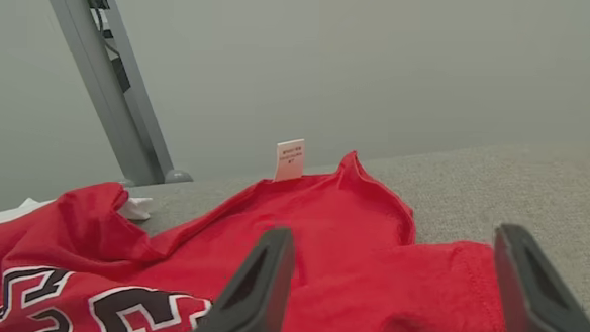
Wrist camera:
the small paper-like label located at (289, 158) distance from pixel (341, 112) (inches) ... 13
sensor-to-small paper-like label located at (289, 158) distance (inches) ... 14
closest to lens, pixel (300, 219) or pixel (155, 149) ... pixel (300, 219)
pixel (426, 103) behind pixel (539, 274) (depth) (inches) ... 22
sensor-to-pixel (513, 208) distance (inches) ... 12
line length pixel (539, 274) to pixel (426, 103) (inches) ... 23
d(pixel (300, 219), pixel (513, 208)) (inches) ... 6
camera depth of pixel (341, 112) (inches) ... 26
